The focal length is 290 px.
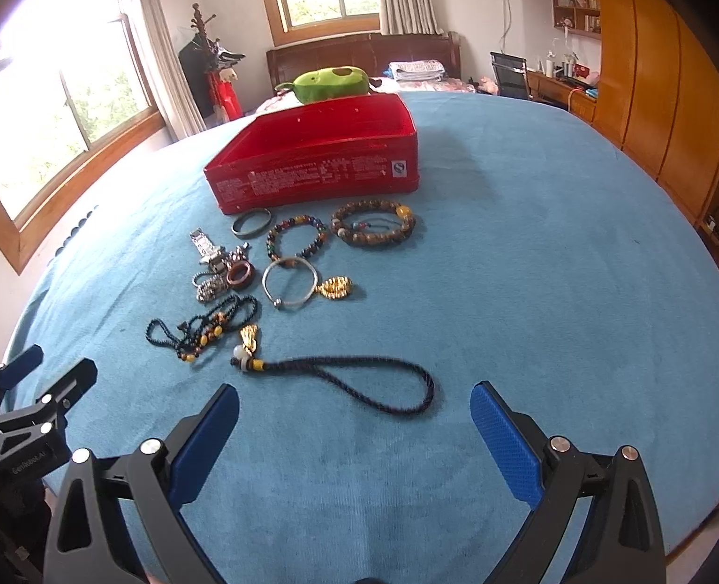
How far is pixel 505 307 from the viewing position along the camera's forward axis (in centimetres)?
19.5

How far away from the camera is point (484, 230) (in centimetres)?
25.0

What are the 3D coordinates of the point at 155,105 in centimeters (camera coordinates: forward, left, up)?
(135.9, 145.7, 137.1)

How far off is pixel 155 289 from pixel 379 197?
0.879 feet

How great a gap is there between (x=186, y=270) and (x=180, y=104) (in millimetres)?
2054

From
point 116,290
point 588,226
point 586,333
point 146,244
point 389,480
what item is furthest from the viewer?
point 146,244

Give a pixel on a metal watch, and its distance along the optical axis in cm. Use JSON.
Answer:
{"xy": [209, 250], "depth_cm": 28.0}

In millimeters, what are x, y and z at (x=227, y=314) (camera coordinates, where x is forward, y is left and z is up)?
(219, 108, -18)

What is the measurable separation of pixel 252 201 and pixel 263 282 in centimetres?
13.1

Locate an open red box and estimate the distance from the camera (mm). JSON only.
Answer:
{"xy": [317, 180], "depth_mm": 291}

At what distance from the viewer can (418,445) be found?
0.477 feet

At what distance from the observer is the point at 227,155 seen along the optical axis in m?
0.333

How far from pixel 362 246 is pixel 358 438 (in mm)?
161

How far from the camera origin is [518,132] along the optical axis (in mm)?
410

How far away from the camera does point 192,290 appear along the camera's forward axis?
0.815 ft

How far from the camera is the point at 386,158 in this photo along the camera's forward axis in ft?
0.889

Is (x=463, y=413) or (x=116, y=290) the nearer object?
(x=463, y=413)

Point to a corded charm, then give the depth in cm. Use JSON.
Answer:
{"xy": [355, 382], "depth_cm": 17.5}

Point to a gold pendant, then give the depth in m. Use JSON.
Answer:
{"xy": [336, 288], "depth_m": 0.223}

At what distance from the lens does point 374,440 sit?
0.495 ft

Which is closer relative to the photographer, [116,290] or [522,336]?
[522,336]

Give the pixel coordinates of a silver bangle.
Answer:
(290, 283)

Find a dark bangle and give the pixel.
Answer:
(252, 222)
